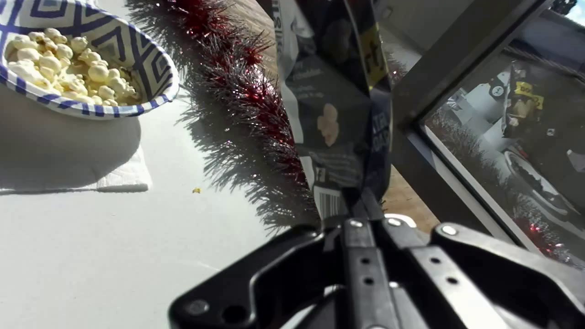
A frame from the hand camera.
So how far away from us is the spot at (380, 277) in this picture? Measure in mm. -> Approx. 89 mm
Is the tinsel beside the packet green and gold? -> No, the tinsel is red and silver.
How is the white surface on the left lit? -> It is brightly lit, with strong light casting distinct shadows across it.
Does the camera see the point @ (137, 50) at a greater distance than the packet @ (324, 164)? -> Yes
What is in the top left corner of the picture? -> It is a bowl with a blue and white pattern, holding popcorn.
